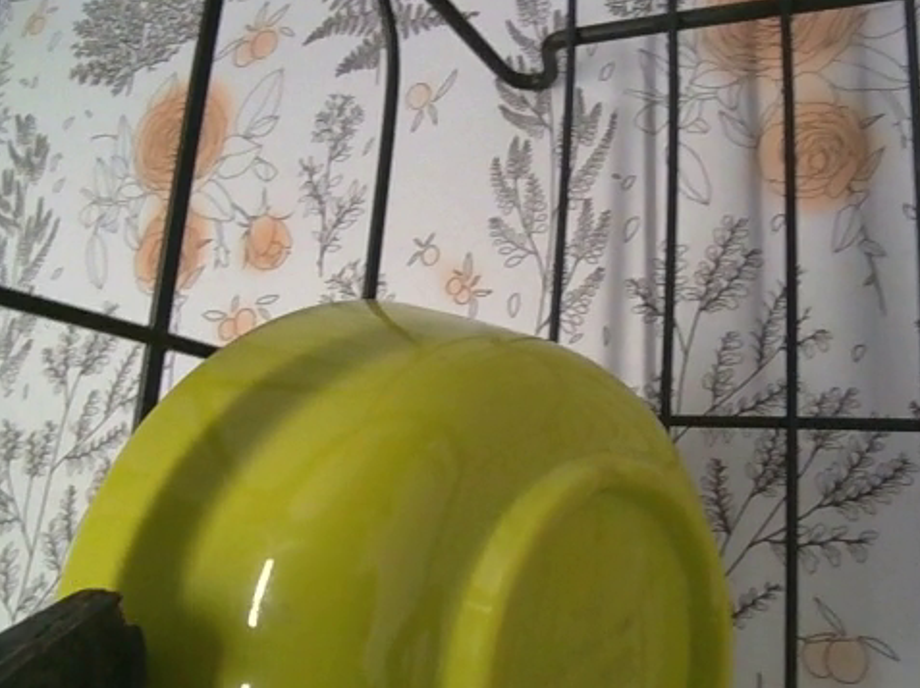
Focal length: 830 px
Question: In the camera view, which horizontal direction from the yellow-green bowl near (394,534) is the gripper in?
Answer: right

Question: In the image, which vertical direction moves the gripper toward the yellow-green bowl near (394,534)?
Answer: up

